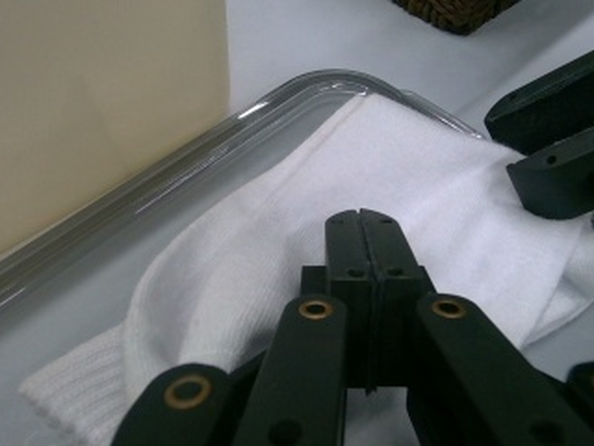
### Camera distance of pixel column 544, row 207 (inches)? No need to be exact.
Around 4 in.

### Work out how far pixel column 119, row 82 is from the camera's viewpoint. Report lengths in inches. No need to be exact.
Its depth is about 4 in.

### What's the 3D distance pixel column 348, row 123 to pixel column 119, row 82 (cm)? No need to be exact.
Estimated: 7 cm.

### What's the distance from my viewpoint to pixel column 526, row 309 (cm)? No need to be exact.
Roughly 10 cm from the viewpoint.

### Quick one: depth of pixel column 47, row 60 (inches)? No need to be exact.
Around 4 in.

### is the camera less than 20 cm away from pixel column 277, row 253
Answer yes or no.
Yes.

